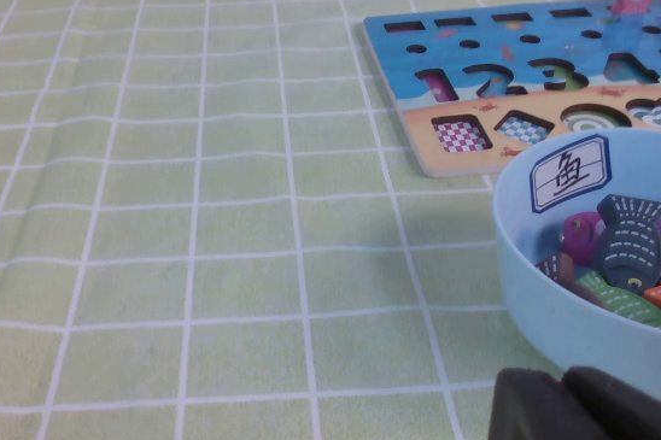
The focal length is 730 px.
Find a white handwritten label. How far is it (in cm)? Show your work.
Location: (577, 169)
Edge pixels: (531, 188), (608, 156)
Apparent span = √((608 - 531)² + (188 - 156)²) = 83 px
Actual span ≈ 3.6 cm
Distance = focal length · actual span / apparent span = 730 · 3.6 / 83 = 31.7 cm
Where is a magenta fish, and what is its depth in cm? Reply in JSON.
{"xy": [581, 229], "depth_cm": 30.5}
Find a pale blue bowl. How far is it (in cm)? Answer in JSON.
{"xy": [573, 332], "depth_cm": 24.2}
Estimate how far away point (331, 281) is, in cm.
31.1
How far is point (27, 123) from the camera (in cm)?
42.3
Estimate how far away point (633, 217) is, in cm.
29.1
